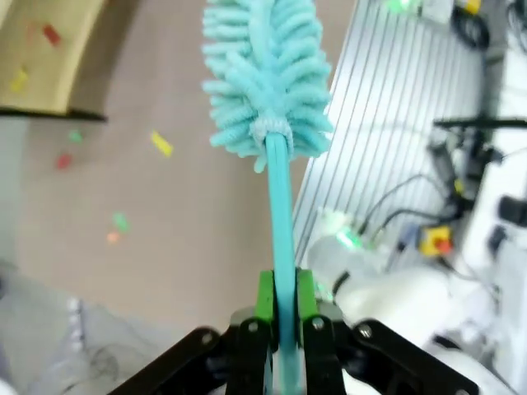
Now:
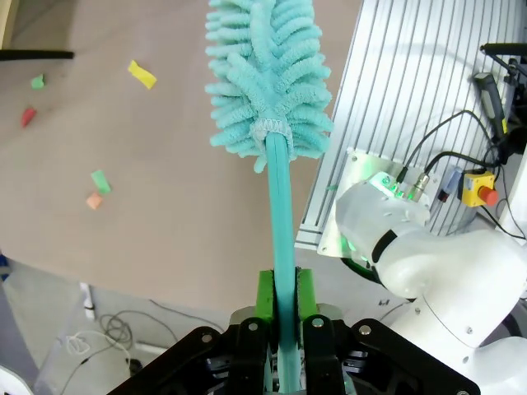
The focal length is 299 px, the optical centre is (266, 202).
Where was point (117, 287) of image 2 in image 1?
[124, 309]
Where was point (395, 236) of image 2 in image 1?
[349, 276]
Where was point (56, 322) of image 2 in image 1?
[44, 348]
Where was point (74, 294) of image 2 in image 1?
[65, 323]
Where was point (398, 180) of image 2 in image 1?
[359, 233]
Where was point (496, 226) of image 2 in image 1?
[452, 272]
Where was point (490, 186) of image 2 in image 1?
[445, 237]
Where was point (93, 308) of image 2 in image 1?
[82, 338]
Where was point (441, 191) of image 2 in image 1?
[399, 242]
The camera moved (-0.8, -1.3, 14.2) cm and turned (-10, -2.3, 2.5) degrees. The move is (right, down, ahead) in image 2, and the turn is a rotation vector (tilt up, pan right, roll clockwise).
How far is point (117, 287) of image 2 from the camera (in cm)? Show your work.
In image 1: (124, 309)
Lens distortion: too large to triangulate
Depth by eye ≈ 49.2 cm
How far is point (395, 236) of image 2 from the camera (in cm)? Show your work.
In image 1: (349, 276)
Lens distortion: too large to triangulate
Depth by eye ≈ 41.8 cm
